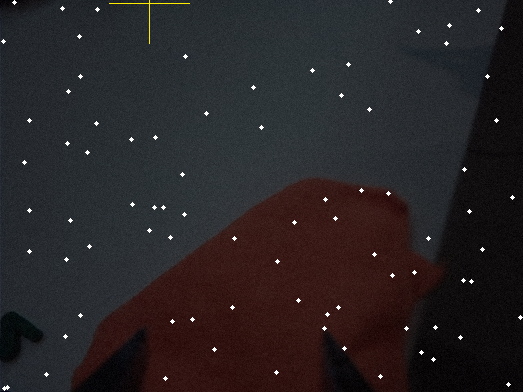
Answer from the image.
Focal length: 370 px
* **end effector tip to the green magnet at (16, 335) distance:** 16 cm
